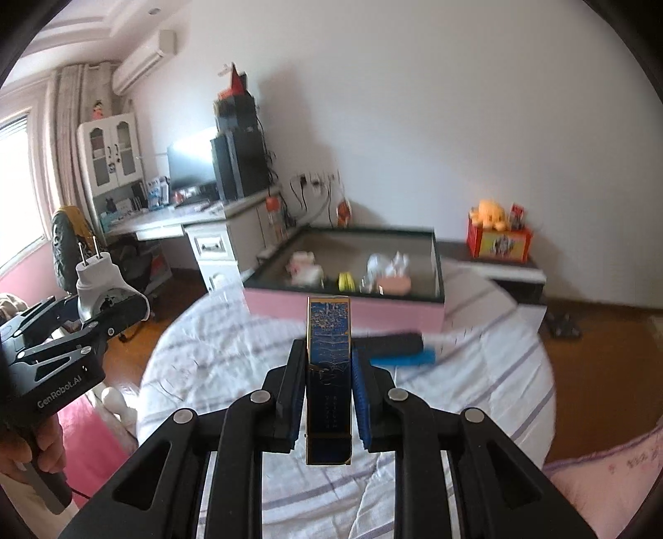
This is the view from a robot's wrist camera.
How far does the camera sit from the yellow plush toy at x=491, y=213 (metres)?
~0.982 metres
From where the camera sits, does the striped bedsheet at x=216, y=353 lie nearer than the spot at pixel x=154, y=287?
Yes
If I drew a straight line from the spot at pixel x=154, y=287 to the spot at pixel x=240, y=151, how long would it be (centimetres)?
~164.9 centimetres
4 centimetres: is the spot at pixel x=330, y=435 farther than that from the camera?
Yes
